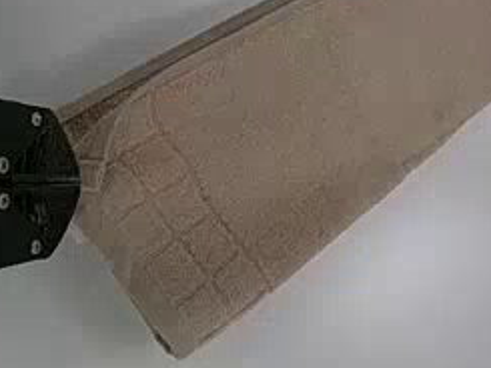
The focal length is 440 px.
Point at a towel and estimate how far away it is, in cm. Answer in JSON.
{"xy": [315, 123], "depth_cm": 30.9}
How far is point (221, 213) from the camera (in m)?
0.272
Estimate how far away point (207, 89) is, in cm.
27.4
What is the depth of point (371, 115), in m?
0.332
